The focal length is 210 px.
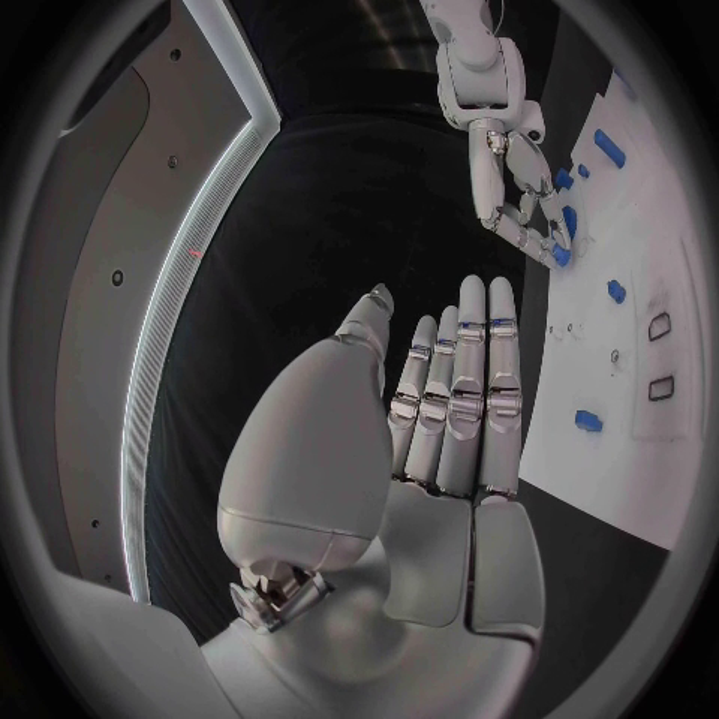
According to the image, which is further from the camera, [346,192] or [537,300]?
[346,192]

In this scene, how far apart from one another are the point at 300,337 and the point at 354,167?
2.091ft

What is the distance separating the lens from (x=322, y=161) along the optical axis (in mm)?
801

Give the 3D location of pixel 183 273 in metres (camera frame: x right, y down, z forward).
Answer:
(-1.056, -0.417, 0.894)

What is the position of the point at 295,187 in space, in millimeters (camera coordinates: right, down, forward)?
(-314, -654, 807)

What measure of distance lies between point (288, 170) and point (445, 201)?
0.82 metres

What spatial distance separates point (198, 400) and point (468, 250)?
1136 mm

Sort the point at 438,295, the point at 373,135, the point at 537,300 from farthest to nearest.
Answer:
1. the point at 373,135
2. the point at 438,295
3. the point at 537,300

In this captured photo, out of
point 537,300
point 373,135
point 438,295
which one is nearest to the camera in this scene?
point 537,300

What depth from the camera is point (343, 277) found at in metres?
0.63

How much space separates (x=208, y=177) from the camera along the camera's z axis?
0.82 meters

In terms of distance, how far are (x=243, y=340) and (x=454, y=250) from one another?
780mm

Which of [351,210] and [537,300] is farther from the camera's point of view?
[351,210]

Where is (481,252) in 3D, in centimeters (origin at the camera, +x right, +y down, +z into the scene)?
(39.2, -28.8, 57.3)

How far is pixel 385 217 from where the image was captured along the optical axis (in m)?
0.64

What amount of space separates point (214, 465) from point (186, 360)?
48.2cm

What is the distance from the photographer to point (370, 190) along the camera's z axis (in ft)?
2.23

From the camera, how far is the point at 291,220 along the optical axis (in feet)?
2.49

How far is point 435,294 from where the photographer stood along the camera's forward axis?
0.56 m

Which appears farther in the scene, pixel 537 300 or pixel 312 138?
pixel 312 138

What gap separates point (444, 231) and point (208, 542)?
51.51 inches

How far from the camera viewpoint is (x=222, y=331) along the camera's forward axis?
746 millimetres

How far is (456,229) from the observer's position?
56.6 centimetres
